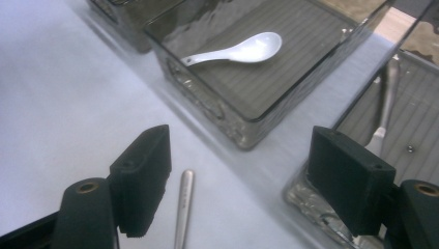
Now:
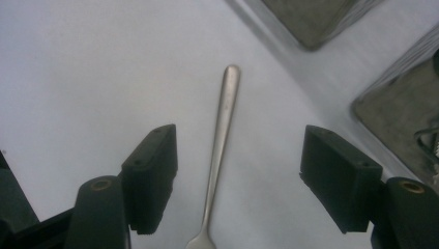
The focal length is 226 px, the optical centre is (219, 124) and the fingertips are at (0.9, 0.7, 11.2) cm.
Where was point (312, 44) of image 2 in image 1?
[247, 146]
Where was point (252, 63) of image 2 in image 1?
[203, 166]
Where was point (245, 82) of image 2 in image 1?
[199, 182]
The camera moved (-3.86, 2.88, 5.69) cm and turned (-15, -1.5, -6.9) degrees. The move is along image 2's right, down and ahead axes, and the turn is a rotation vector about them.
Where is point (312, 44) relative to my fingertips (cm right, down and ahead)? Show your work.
In image 1: (247, 146)
Lens distortion: small
Without the rotation = (247, 146) rotated by (15, 1.5, 6.9) degrees = (254, 90)
Disparity in x = 254 - 312 = -58 px
Pixels from centre = 254 - 219 = 35 px
Depth = (focal length · move right - pixels from centre · move ahead) / disparity = (226 · (-3.86) - 35 · 5.69) / (-58) = (-872.36 - 199.15) / (-58) = -1071.51 / (-58) = 18.5 cm
Right of the camera = (x - centre x) · depth / focal length = (312 - 219) · 18.5 / 226 = 7.6 cm
Down from the camera = (y - centre y) · depth / focal length = (44 - 124) · 18.5 / 226 = -6.5 cm
From the fingertips = (right, down, depth) - fingertips = (7.6, -6.5, 18.5) - (0.9, 0.7, 11.2) = (6.7, -7.2, 7.3) cm
Between the fingers? no
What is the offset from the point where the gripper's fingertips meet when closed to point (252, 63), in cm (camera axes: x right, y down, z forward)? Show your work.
In image 1: (203, 166)
Lens distortion: small
Without the rotation = (203, 166) rotated by (15, 1.5, 6.9) degrees = (208, 105)
Disparity in x = 208 - 252 = -44 px
Pixels from centre = 208 - 219 = -11 px
Depth = (focal length · move right - pixels from centre · move ahead) / disparity = (226 · (-3.86) - (-11) · 5.69) / (-44) = (-872.36 - (-62.59)) / (-44) = -809.77 / (-44) = 18.4 cm
Right of the camera = (x - centre x) · depth / focal length = (252 - 219) · 18.4 / 226 = 2.7 cm
Down from the camera = (y - centre y) · depth / focal length = (63 - 124) · 18.4 / 226 = -5.0 cm
From the fingertips = (right, down, depth) - fingertips = (2.7, -5.0, 18.4) - (0.9, 0.7, 11.2) = (1.8, -5.7, 7.2) cm
Between the fingers? no
